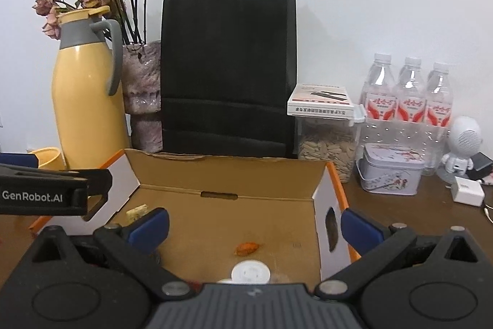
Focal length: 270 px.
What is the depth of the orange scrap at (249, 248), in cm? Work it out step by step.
Real span ≈ 3.0 cm
Edge pixels: (234, 252), (259, 246)
Span in pixels = √((259 − 234)² + (252 − 246)²) = 26 px
Distance = focal length × real span / span in pixels = 270 × 3.0 / 26 = 31.2 cm
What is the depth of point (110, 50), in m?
0.413
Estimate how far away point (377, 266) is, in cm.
6.4
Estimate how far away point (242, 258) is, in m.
0.296
